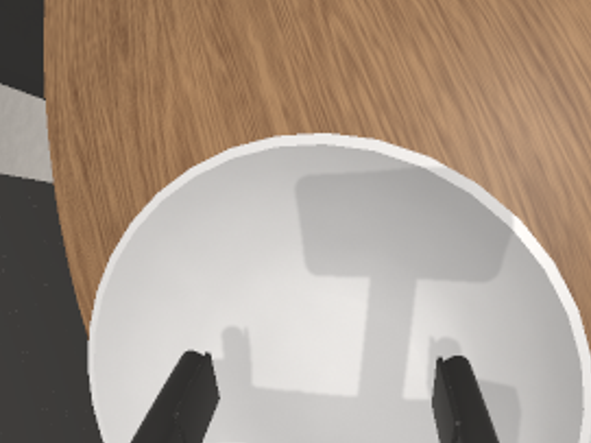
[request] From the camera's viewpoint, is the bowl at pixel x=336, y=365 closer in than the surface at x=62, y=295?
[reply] Yes
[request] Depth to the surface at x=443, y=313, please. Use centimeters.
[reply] 12.5 centimeters
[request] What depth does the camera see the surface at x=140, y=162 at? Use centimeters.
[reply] 17.6 centimeters
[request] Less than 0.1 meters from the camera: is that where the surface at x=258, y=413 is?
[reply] No
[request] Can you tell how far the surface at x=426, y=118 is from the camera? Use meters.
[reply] 0.139 meters
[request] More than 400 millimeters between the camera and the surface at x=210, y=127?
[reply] No
